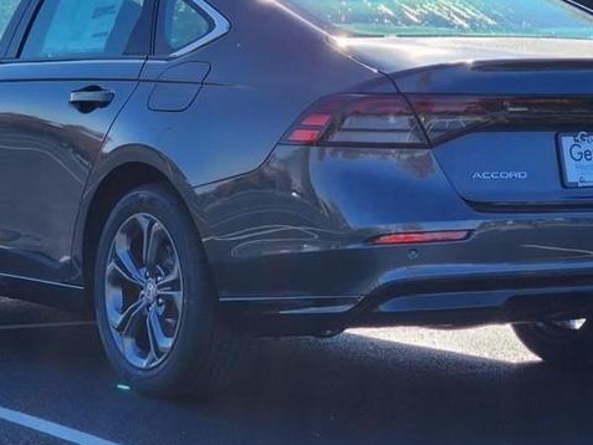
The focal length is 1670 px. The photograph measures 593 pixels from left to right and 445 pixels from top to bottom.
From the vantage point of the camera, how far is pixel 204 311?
5590mm

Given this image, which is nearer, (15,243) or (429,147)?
(429,147)

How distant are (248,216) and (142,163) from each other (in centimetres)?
66

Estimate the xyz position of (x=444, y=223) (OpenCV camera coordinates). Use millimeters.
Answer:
(451, 2, 5133)

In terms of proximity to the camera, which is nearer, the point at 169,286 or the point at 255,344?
the point at 169,286

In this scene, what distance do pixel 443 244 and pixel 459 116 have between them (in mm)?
402

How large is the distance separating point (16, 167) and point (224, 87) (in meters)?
1.30

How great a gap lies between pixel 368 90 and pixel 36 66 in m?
1.89

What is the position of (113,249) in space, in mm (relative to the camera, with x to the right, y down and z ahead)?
(-662, 97, 6048)

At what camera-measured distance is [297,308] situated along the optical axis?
5.32m

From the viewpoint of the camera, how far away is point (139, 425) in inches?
218

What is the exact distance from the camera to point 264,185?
17.5ft

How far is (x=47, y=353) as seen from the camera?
695 centimetres

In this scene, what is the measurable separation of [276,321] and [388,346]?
6.48 feet

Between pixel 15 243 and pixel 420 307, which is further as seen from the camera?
pixel 15 243

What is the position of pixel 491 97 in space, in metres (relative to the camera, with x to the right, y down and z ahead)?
(0.61, -0.39, 5.22)

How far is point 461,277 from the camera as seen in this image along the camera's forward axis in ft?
16.9

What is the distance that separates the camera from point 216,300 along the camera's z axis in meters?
5.58

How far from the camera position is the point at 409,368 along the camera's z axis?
677cm

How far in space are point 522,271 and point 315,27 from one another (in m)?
1.07

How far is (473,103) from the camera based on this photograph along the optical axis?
5203 millimetres
